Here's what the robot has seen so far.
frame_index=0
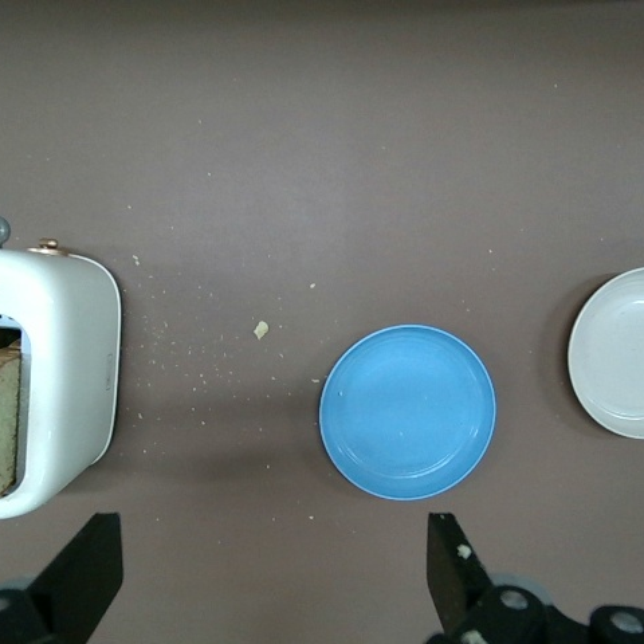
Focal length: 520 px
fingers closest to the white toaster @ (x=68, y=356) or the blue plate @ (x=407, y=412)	The white toaster
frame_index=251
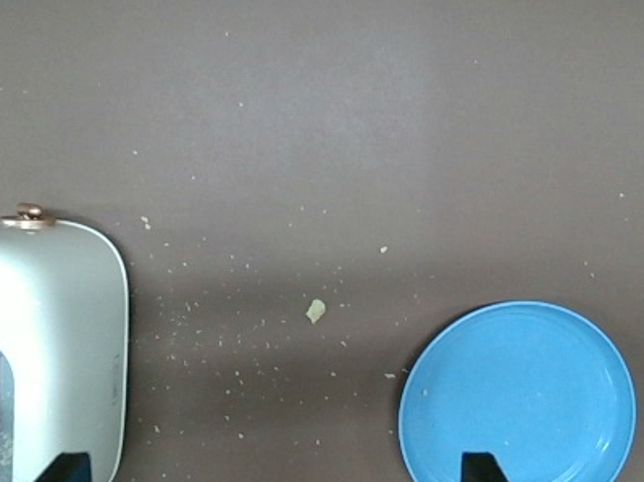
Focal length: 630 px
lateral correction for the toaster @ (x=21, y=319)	Left
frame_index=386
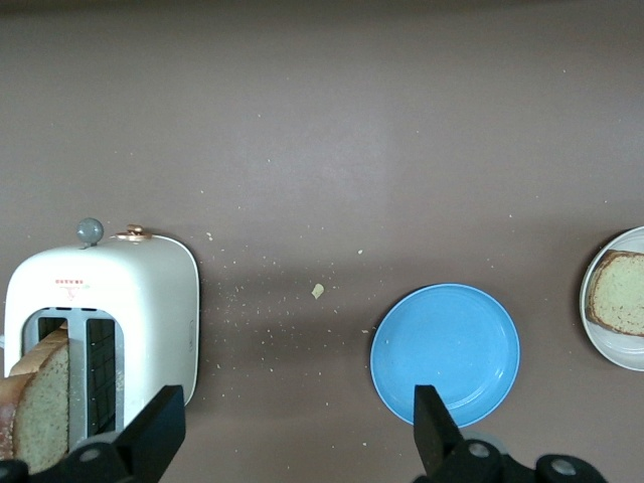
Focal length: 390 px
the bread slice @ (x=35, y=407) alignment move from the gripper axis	Left: 22.0 centimeters; down: 7.9 centimeters
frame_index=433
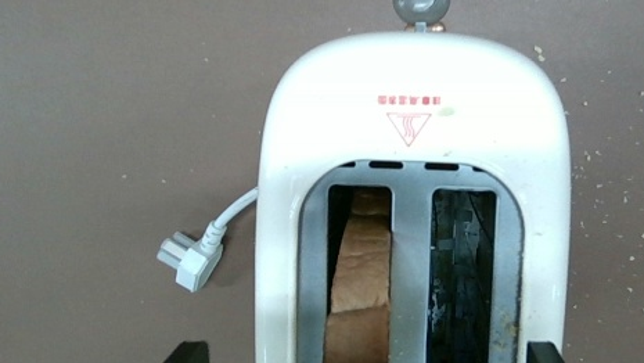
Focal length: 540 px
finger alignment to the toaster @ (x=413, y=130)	Right: 1.4 centimeters; up: 6.6 centimeters
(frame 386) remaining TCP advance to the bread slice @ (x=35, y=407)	13.6 centimeters
